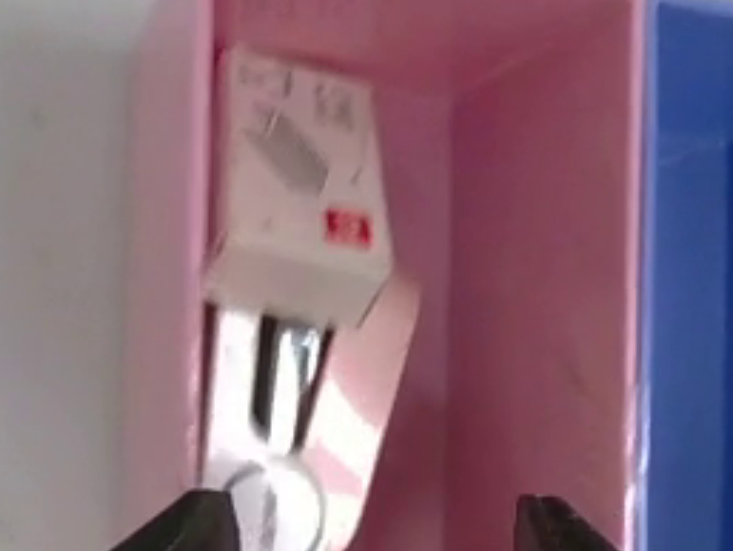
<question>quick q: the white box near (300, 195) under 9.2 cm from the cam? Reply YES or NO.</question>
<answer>NO</answer>
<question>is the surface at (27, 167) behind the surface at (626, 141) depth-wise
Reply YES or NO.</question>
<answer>YES</answer>
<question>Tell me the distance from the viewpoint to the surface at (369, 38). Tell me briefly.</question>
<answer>Estimated at 21.1 cm.</answer>
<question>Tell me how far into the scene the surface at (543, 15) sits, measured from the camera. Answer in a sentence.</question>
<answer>I'd say 19.4 cm.</answer>
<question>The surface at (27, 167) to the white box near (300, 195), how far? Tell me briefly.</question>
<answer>Just about 6.1 cm.</answer>
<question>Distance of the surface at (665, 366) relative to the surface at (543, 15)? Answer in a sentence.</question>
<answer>They're about 10.4 cm apart.</answer>
